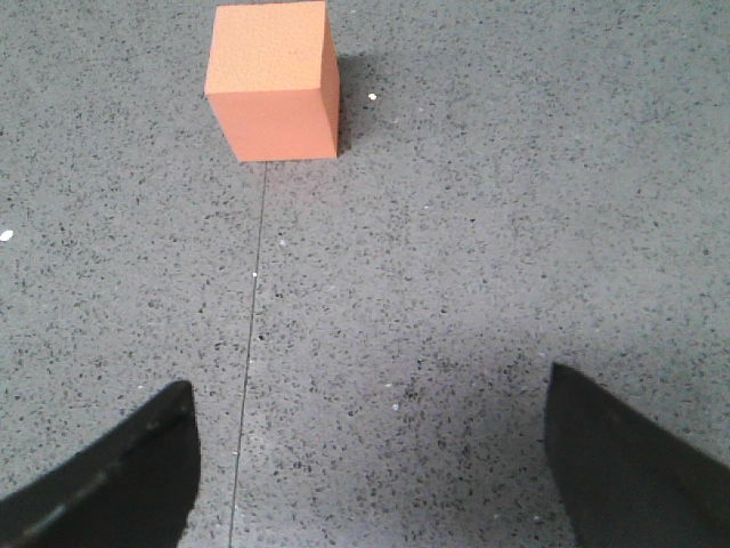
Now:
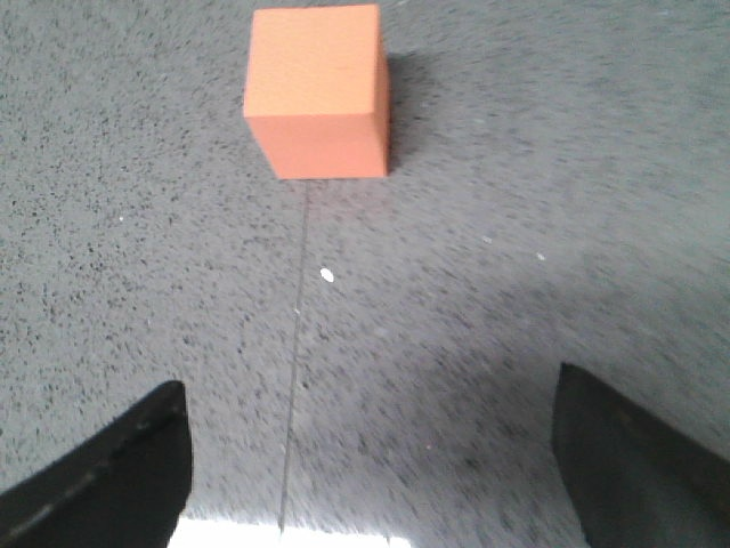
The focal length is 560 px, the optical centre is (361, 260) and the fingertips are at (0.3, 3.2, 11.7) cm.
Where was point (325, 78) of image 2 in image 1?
[279, 60]
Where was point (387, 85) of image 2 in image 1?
[337, 77]
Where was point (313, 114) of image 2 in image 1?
[267, 91]
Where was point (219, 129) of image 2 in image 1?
[185, 121]
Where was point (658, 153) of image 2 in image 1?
[575, 132]
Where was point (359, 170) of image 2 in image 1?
[312, 151]
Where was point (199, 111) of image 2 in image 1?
[166, 106]
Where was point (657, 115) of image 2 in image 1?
[574, 101]
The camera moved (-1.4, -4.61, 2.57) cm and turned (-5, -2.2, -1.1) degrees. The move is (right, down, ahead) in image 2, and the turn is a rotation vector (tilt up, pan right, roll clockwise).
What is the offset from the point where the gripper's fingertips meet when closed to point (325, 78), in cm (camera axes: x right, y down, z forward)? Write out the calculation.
Same point in image 1: (279, 60)
Lens distortion: small
With the camera's turn undone = (279, 60) rotated by (5, 2.2, 1.1) degrees = (303, 3)
Shift in y = 3 − 78 = -75 px
Pixels from centre = 3 − 260 = -257 px
Depth = (focal length × move down − pixels from centre × move ahead) / shift = (560 × (-4.61) − (-257) × 2.57) / (-75) = (-2581.6 − (-660.49)) / (-75) = -1921.11 / (-75) = 25.6 cm
Right of the camera = (x − centre x) × depth / focal length = (325 − 361) × 25.6 / 560 = -1.6 cm
Down from the camera = (y − centre y) × depth / focal length = (78 − 260) × 25.6 / 560 = -8.3 cm
Offset = (right, down, depth) − fingertips = (-1.6, -8.3, 25.6) − (0.3, 3.2, 11.7) = (-1.9, -11.5, 13.9) cm
Between the fingers? no
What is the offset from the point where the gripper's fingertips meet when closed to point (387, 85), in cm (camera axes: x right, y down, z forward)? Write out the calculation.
Same point in image 1: (337, 77)
Lens distortion: small
With the camera's turn undone = (337, 77) rotated by (5, 2.2, 1.1) degrees = (362, 21)
Shift in y = 21 − 85 = -64 px
Pixels from centre = 21 − 260 = -239 px
Depth = (focal length × move down − pixels from centre × move ahead) / shift = (560 × (-4.61) − (-239) × 2.57) / (-64) = (-2581.6 − (-614.23)) / (-64) = -1967.37 / (-64) = 30.7 cm
Right of the camera = (x − centre x) × depth / focal length = (387 − 361) × 30.7 / 560 = 1.4 cm
Down from the camera = (y − centre y) × depth / focal length = (85 − 260) × 30.7 / 560 = -9.6 cm
Offset = (right, down, depth) − fingertips = (1.4, -9.6, 30.7) − (0.3, 3.2, 11.7) = (1.1, -12.8, 19.0) cm
Between the fingers? no
